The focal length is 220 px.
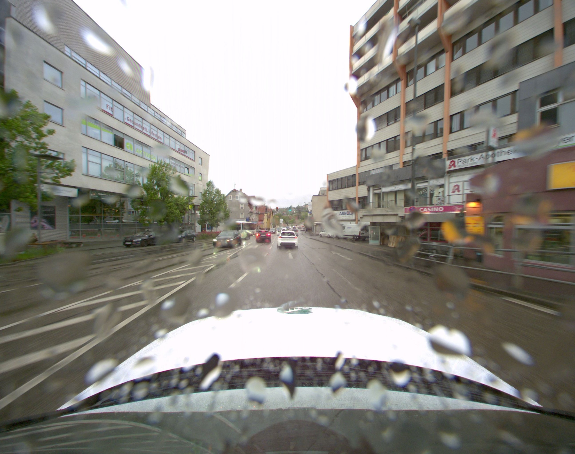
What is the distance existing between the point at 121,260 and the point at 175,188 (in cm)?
2325

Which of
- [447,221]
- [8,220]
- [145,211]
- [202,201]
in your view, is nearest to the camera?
[447,221]

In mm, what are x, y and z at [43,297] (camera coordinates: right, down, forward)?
(-5681, 1628, 4931)

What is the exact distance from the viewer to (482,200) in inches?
337

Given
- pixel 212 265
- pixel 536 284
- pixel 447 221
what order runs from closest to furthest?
pixel 536 284 → pixel 212 265 → pixel 447 221

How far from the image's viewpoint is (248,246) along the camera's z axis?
62.8 ft

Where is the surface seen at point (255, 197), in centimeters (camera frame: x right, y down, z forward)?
(-1225, -963, 7338)

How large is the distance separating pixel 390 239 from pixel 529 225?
1655 cm

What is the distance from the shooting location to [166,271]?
795 cm

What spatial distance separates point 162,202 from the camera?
3069cm

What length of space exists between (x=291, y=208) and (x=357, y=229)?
25849mm

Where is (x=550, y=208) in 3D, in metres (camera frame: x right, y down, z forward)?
(7.38, -0.50, 6.13)

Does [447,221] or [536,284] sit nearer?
[536,284]

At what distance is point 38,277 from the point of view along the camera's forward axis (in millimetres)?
7458

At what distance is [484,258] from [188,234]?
27428mm

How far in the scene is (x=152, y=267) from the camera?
351 inches

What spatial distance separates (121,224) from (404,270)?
116 ft

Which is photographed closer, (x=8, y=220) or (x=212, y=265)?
(x=212, y=265)

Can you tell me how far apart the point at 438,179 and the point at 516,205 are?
13.3m

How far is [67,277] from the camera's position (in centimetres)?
718

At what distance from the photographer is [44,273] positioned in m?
7.93

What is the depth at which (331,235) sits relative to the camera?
35665 mm

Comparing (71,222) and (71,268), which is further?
(71,222)
